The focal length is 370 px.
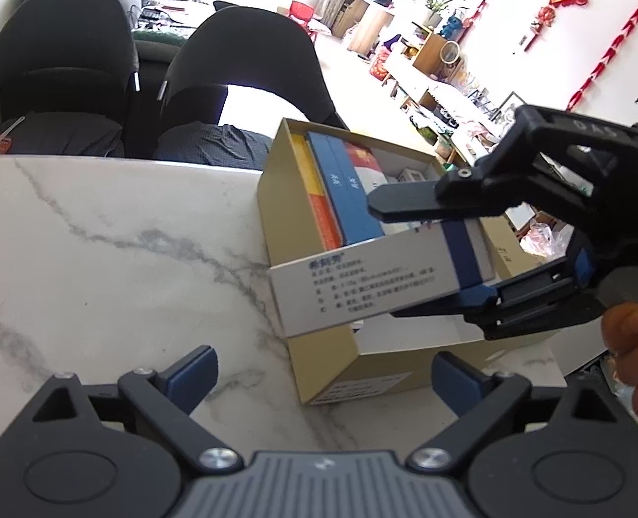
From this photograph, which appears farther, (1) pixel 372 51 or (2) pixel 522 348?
(1) pixel 372 51

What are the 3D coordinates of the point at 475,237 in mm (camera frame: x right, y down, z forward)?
(58, -8, 127)

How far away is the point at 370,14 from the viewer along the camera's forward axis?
11.606 ft

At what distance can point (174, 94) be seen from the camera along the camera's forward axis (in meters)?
0.833

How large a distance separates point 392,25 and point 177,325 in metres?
4.163

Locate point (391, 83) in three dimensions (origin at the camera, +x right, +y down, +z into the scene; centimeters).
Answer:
(69.8, -171.1, 322.9)

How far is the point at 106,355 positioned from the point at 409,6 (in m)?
3.962

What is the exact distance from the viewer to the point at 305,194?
0.322m

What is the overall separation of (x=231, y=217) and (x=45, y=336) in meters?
0.250

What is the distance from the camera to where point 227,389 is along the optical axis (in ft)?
0.967

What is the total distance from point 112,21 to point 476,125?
2414 millimetres

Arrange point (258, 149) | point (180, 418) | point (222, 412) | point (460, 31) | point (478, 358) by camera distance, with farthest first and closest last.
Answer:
point (460, 31) > point (258, 149) > point (478, 358) > point (222, 412) > point (180, 418)

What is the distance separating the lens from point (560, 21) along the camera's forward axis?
1.795 metres

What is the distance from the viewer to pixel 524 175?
4.33 inches

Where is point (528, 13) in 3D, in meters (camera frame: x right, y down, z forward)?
(1.633, -1.952, 2.037)

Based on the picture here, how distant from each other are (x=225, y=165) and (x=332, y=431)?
0.785 meters

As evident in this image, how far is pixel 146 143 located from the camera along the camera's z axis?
2.542ft

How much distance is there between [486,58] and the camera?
251.0 centimetres

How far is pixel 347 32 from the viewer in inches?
155.58

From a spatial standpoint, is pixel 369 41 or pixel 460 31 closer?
pixel 460 31

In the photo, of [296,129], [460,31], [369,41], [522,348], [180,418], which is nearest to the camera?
[180,418]

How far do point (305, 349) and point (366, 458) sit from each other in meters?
0.248

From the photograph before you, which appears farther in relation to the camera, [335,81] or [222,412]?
[335,81]
